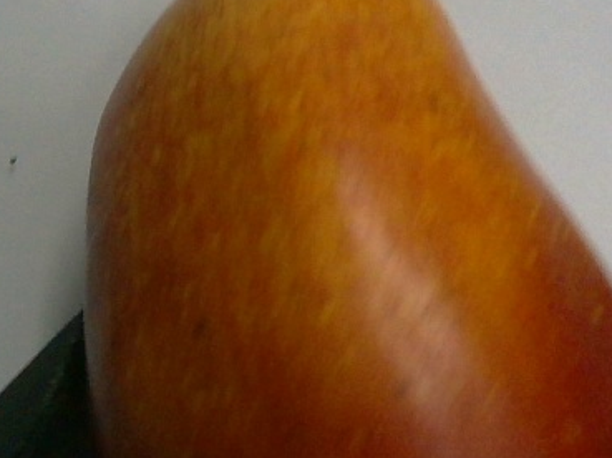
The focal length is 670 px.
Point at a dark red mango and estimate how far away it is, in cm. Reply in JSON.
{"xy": [360, 289], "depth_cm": 5.9}
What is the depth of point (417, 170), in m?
0.065
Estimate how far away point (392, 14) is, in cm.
7.6
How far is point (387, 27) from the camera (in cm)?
7.4
